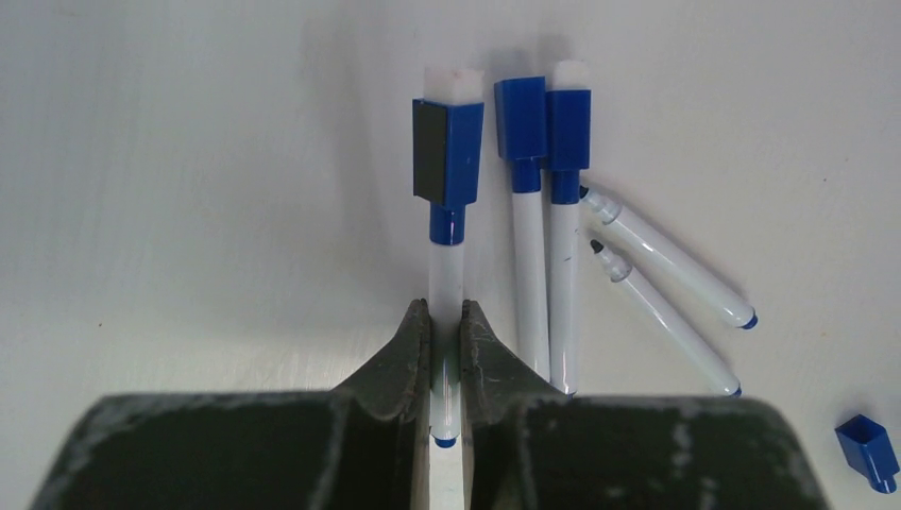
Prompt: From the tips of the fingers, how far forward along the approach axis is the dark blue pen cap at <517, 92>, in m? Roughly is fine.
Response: Roughly 0.04 meters ahead of the tips.

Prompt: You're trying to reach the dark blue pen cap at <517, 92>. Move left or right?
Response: It's right for the dark blue pen cap at <517, 92>.

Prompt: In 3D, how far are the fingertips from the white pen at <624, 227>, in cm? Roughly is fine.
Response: Around 7 centimeters to the white pen at <624, 227>.

